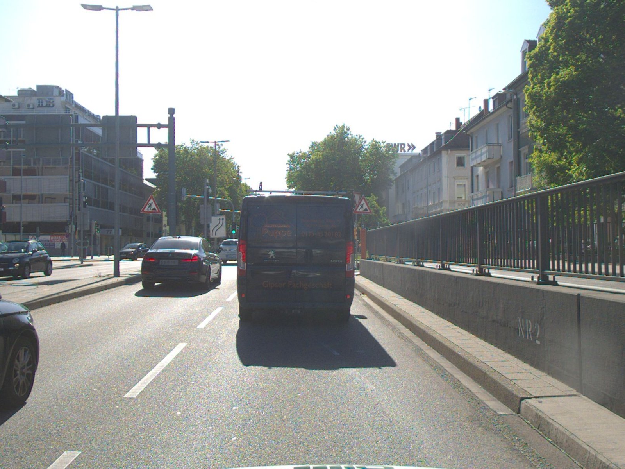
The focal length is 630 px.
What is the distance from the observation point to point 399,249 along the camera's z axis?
1715 cm

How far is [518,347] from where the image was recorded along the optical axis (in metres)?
7.20

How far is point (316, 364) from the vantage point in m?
7.45

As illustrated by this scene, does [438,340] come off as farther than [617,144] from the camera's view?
No

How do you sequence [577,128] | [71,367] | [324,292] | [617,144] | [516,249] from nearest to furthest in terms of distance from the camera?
[71,367]
[516,249]
[324,292]
[617,144]
[577,128]

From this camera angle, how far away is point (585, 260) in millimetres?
6287

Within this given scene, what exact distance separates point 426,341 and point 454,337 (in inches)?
32.5

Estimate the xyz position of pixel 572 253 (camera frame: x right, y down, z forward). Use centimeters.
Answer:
(270, 19, 658)

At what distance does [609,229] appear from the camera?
229 inches

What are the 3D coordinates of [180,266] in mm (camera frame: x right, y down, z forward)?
(-3469, 810, 16542)

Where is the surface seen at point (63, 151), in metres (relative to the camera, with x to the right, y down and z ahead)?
(-12.22, -3.87, 30.88)

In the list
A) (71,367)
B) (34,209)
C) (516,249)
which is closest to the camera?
(71,367)

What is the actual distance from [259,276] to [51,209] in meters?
74.6

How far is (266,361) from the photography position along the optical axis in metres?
7.69

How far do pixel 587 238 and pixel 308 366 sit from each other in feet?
11.0

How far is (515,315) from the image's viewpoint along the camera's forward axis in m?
7.26

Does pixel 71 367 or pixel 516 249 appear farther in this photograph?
pixel 516 249

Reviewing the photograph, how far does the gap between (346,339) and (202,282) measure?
822 centimetres

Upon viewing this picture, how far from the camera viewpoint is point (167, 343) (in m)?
8.88

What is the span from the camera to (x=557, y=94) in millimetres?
21119

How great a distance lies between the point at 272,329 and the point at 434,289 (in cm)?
306

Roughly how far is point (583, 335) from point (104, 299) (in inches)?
456

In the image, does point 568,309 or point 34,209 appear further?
point 34,209
